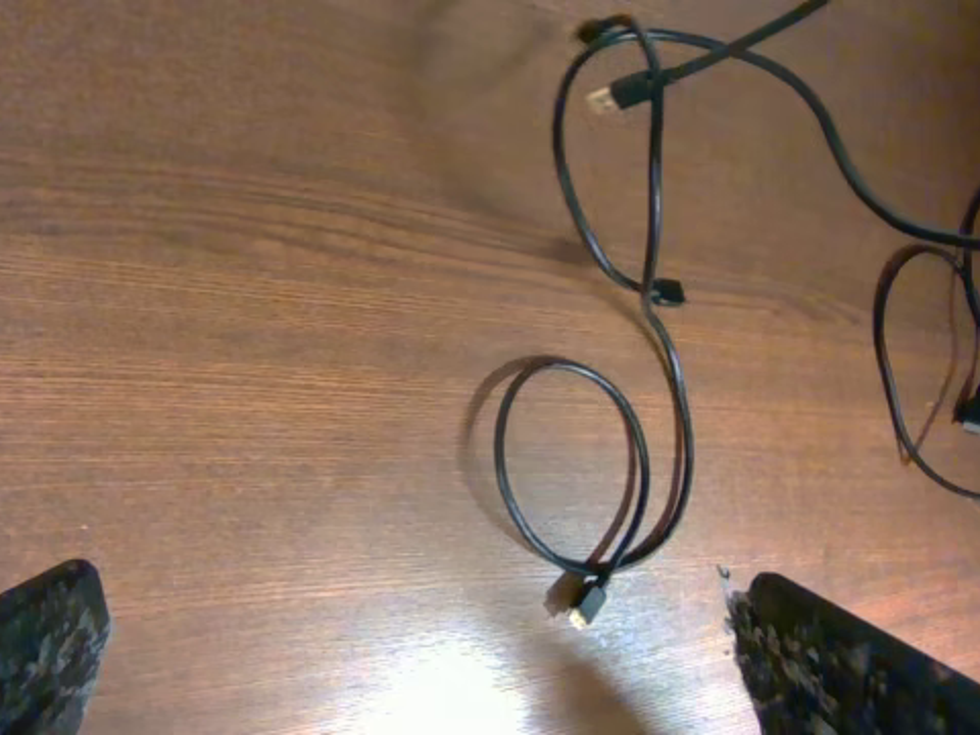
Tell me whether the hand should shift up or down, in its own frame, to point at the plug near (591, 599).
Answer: Down
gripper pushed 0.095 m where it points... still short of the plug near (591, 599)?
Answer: Yep
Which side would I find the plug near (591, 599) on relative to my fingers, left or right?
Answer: Right
